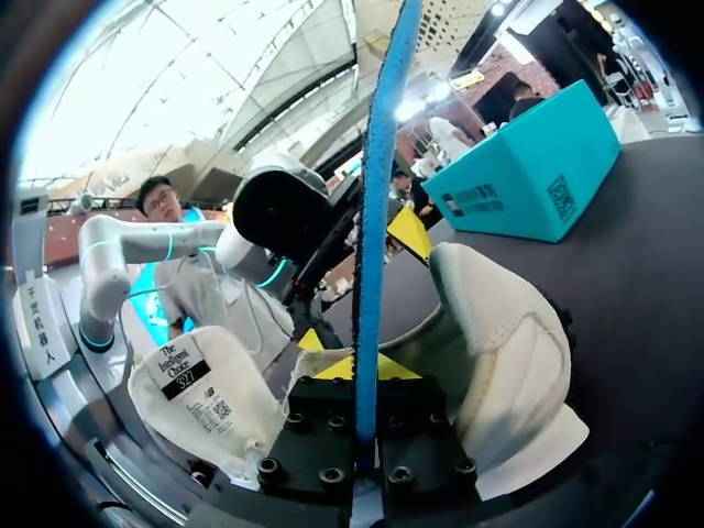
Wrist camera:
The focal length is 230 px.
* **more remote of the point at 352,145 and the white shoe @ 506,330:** the point at 352,145
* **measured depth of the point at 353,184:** 18cm
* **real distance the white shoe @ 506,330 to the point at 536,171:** 22cm
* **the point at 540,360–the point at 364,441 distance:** 7cm
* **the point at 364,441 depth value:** 6cm
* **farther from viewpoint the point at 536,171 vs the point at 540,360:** the point at 536,171
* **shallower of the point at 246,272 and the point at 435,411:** the point at 435,411
